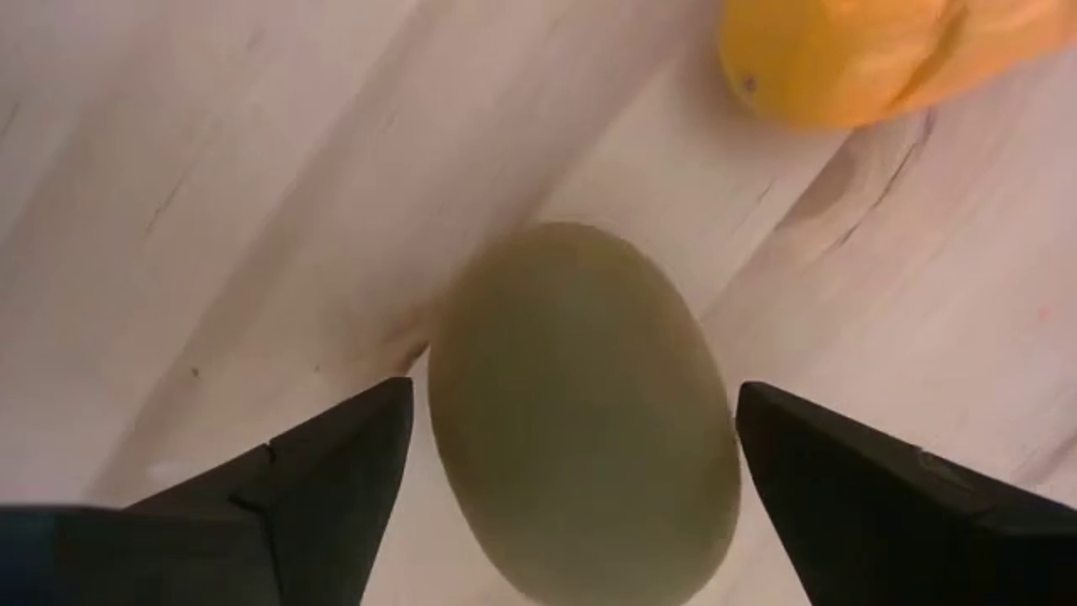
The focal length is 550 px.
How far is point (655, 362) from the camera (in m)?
0.09
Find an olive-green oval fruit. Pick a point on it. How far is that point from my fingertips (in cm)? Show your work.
Where the fingertips would meet: at (586, 399), depth ≈ 10.9 cm
Olive-green oval fruit: at (581, 406), depth ≈ 9.0 cm
Ahead = object depth - fingertip depth = 9.0 - 10.9 = -1.9 cm
Right of the fingertips ≈ -0.3 cm
Down from the fingertips ≈ -0.2 cm
Straight-line distance = √(ahead² + right² + down²) = √((-1.9)² + (-0.3)² + (-0.2)²) = 1.9 cm
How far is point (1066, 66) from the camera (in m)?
0.12
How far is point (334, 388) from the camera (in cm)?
12.7
